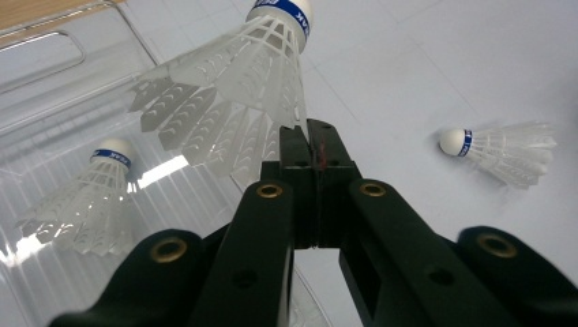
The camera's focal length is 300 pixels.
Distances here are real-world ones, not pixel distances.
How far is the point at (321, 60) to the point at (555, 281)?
27.5 cm.
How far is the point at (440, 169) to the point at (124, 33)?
32.2 cm.
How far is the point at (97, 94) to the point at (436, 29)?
35.6 cm.
